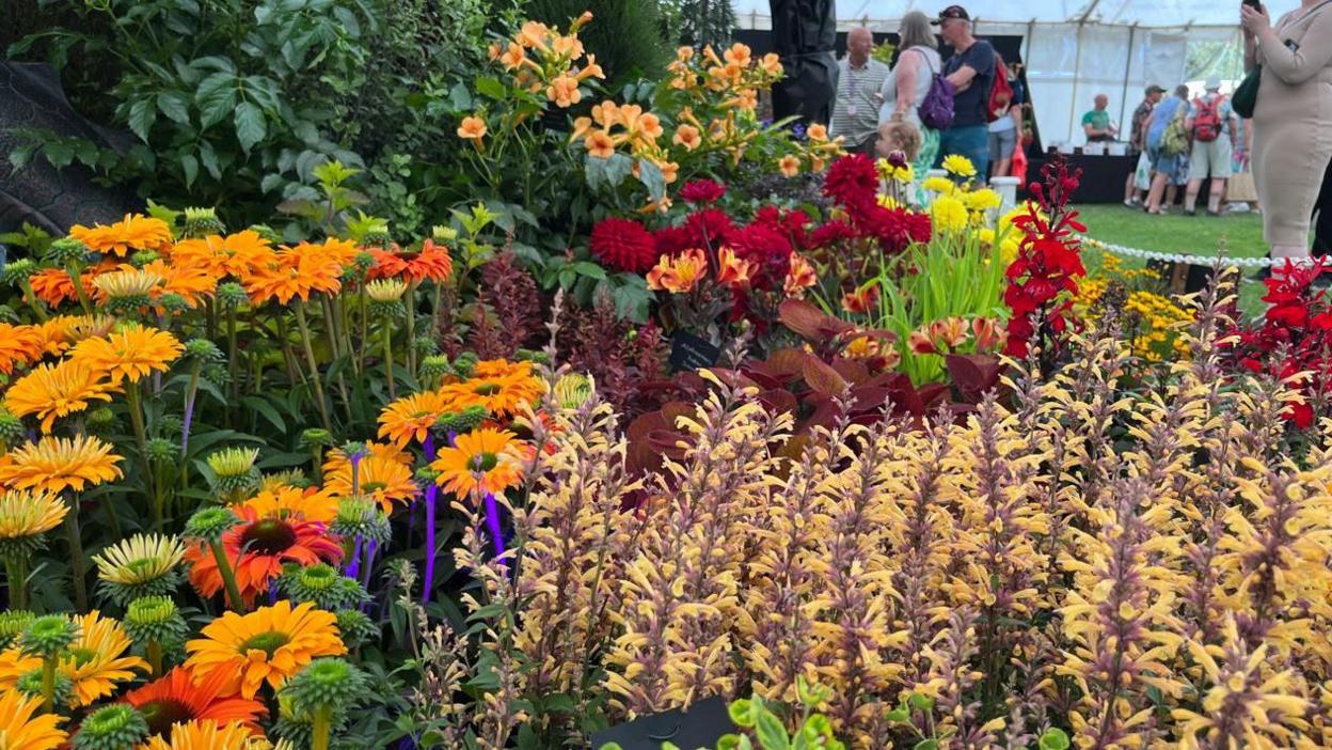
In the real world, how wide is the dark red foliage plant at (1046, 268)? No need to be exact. ~24 cm
